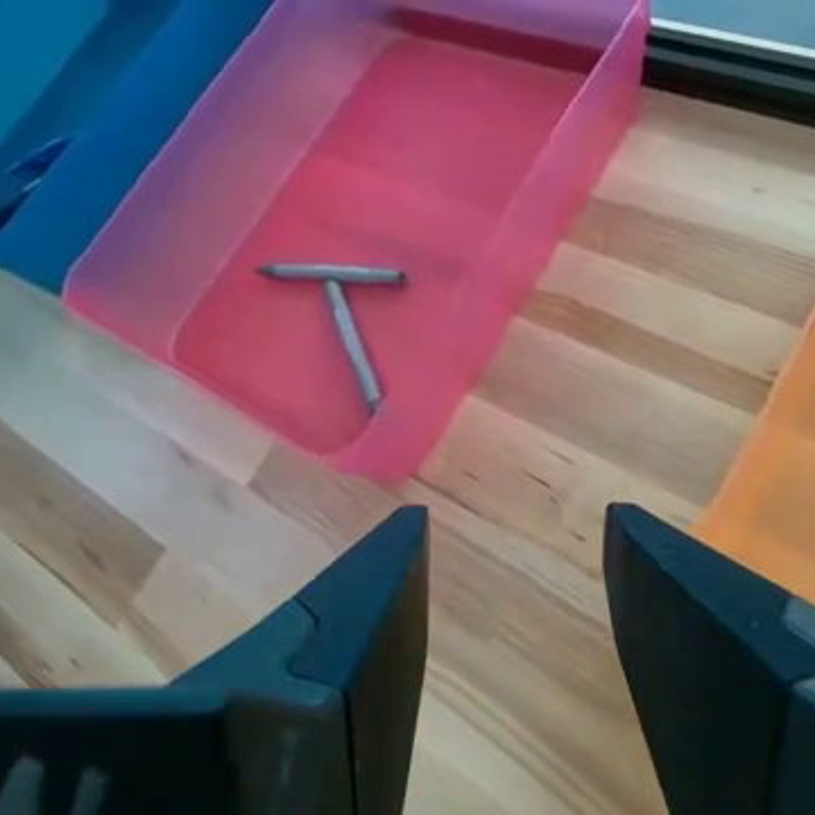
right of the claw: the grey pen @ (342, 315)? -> nope
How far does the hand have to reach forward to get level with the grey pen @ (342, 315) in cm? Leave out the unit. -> 26.0
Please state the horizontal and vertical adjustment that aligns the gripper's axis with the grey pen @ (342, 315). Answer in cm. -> left by 6.6; down by 2.8
